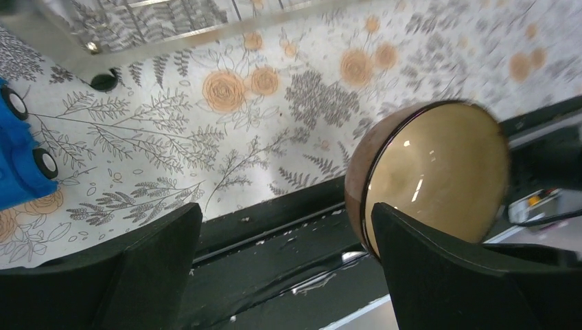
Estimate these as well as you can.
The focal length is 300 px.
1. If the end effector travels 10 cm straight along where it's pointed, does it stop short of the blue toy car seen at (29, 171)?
No.
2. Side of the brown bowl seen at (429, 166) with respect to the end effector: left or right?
Right.
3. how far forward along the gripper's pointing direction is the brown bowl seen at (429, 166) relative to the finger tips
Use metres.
0.072 m.
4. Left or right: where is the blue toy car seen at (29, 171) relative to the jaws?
Left.
